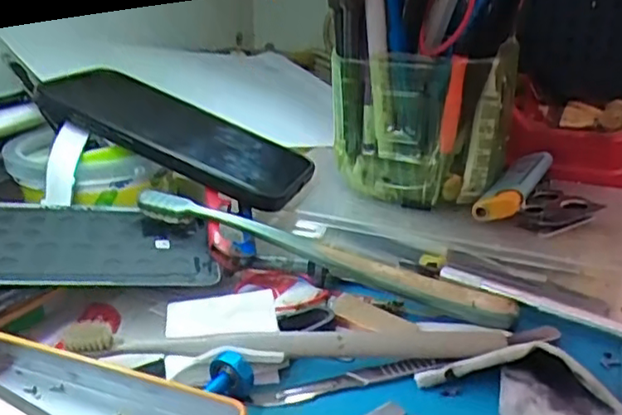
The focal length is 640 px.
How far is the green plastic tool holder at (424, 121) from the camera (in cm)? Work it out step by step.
Edges: (333, 121), (510, 121)
Real size across the view ≈ 9.5 cm
Size in pixels = 510 − 333 = 177 px
Distance = focal length × real size / size in pixels = 640 × 9.5 / 177 = 34.4 cm
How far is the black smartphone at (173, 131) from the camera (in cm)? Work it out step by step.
Edges: (50, 80), (301, 189)
Real size across the view ≈ 14.8 cm
Size in pixels = √((301 − 50)² + (189 − 80)²) = 274 px
Distance = focal length × real size / size in pixels = 640 × 14.8 / 274 = 34.6 cm
